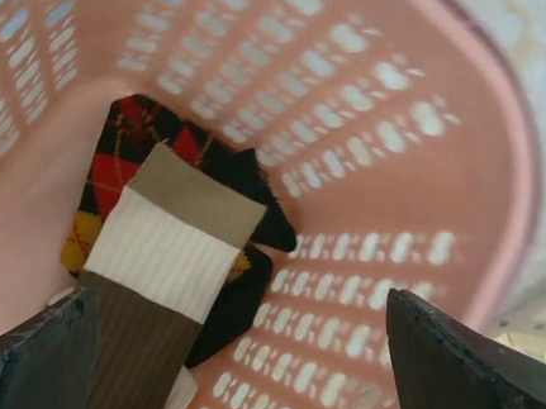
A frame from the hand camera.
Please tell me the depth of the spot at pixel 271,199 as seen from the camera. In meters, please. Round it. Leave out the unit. 0.30
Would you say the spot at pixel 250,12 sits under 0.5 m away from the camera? Yes.
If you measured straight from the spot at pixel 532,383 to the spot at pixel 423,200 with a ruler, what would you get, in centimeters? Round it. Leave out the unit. 14
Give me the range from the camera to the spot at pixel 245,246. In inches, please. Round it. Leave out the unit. 12
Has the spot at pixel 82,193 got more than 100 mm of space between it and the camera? Yes.
